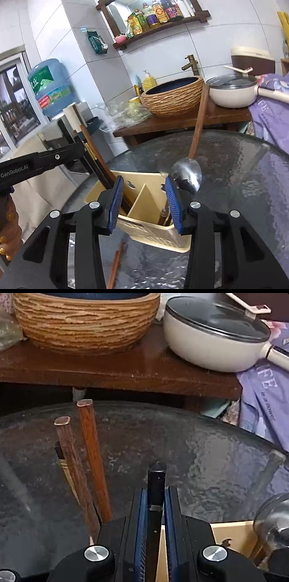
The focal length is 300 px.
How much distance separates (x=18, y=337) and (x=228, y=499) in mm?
592

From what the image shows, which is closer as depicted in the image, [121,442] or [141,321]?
[121,442]

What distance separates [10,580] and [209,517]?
0.36 m

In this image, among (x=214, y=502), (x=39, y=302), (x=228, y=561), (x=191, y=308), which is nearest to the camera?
(x=228, y=561)

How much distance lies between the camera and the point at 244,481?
0.47 meters

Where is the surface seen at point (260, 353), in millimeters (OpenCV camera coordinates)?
(283, -203, 684)

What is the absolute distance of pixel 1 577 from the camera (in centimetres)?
6.8

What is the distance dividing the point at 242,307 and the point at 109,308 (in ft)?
1.32

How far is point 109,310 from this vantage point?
0.59m

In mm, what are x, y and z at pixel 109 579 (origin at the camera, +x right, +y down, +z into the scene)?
(-10, 39, 75)

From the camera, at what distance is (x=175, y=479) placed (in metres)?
0.45

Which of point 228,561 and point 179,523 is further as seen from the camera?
point 179,523

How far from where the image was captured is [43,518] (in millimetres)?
359

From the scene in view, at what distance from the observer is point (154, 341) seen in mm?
816

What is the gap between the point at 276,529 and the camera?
19.1cm

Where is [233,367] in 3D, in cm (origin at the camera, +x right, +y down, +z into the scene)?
(21.5, -17.0, 69.7)

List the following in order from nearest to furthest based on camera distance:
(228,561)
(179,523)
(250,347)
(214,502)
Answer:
(228,561) < (179,523) < (214,502) < (250,347)

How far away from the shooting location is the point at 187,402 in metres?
0.75

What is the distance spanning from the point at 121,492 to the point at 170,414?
218mm

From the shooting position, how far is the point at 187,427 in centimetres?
55.2

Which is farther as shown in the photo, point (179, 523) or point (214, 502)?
point (214, 502)

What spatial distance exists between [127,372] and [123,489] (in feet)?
1.06

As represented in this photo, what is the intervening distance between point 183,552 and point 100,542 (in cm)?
2.6
